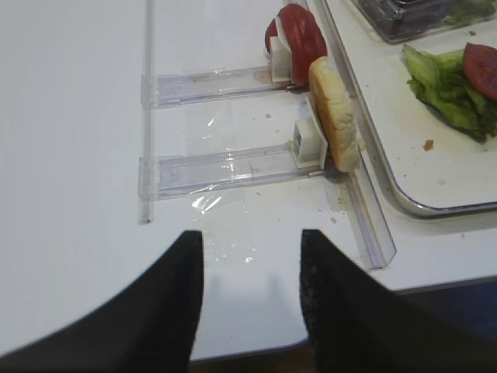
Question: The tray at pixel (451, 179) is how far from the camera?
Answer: I'd estimate 32.9cm.

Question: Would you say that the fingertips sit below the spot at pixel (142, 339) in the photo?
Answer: No.

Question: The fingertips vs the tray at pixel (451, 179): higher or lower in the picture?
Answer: The fingertips are lower in the picture.

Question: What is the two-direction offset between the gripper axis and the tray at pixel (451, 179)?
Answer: You'd move 17.4cm to the right and 5.8cm down.

